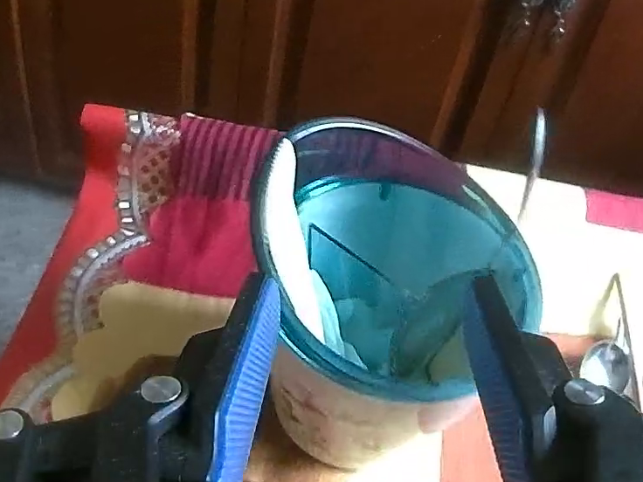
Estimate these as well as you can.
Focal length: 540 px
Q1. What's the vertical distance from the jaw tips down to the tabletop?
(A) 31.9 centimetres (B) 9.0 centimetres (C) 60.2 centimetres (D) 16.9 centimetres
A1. D

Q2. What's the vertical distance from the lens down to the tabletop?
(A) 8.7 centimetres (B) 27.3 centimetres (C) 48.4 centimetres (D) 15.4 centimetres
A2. B

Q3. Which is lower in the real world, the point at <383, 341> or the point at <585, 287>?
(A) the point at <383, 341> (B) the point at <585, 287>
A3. B

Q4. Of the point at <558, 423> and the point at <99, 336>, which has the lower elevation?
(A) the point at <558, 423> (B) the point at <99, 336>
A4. B

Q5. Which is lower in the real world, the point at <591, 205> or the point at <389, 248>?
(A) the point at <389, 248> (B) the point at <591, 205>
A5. B

